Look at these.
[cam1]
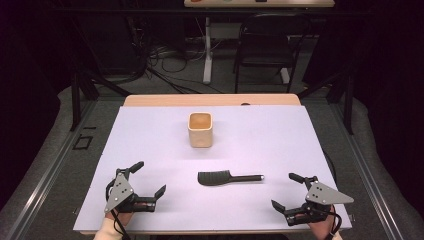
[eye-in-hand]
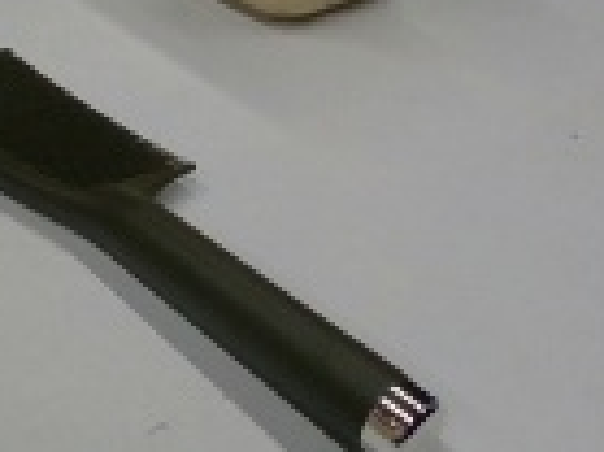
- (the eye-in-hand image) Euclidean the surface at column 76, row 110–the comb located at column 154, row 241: 83 millimeters
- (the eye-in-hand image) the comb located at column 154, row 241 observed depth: 245 millimeters
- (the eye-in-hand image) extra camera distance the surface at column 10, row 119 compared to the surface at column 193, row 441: 80 millimeters
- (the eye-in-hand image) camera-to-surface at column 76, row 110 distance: 306 millimeters
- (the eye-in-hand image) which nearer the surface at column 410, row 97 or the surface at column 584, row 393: the surface at column 584, row 393
